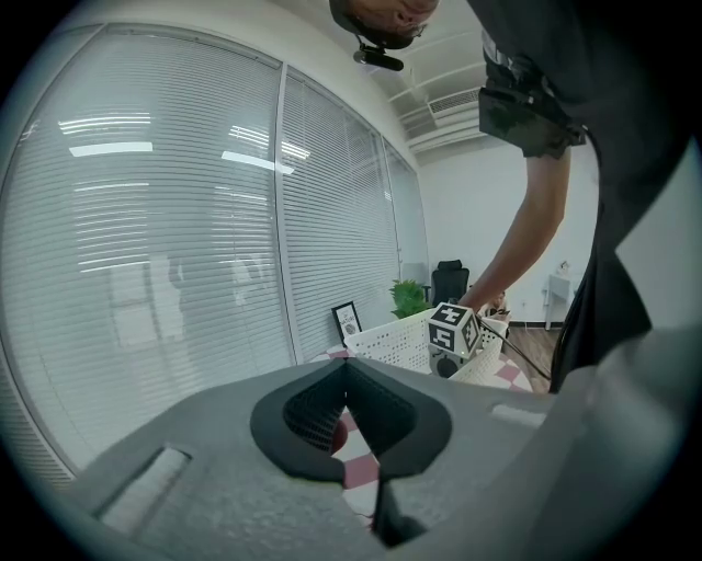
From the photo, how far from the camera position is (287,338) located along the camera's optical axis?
0.653 m

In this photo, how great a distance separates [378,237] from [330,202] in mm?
509

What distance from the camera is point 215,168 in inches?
16.71

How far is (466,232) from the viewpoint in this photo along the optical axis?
81.01 inches

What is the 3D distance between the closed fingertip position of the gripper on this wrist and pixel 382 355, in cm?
40.2

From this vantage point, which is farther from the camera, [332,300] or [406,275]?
[406,275]

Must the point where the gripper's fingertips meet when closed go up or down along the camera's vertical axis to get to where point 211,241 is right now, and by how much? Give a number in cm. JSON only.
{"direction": "up", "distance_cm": 17.3}

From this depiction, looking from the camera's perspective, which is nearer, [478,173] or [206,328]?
[206,328]

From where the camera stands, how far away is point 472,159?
1.802m

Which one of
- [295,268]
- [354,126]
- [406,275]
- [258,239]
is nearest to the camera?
[258,239]

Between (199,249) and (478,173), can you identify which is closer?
(199,249)

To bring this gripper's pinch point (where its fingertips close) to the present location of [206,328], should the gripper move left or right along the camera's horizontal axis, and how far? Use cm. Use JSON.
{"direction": "left", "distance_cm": 45.9}

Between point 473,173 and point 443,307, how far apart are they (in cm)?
275.3

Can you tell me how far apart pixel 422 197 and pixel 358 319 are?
2378 millimetres

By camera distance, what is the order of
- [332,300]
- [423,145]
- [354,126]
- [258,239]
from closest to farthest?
[258,239] → [332,300] → [354,126] → [423,145]

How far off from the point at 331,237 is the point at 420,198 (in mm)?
2070

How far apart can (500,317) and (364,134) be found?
2.263m

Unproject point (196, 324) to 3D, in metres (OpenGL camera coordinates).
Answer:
(-0.471, -0.145, -0.402)

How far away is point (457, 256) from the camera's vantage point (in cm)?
219.0

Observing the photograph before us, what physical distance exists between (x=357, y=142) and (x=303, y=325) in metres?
1.322

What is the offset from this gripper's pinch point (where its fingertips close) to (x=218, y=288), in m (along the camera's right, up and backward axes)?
(-0.429, 0.020, -0.352)

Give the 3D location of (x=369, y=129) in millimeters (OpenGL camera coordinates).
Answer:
(194, 1363, -1210)

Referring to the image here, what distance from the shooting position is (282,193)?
632 millimetres

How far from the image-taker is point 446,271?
2.219 metres

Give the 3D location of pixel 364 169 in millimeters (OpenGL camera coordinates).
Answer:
(126, 823, -1113)

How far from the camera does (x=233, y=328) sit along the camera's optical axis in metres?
0.491

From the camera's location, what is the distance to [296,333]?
0.671 metres
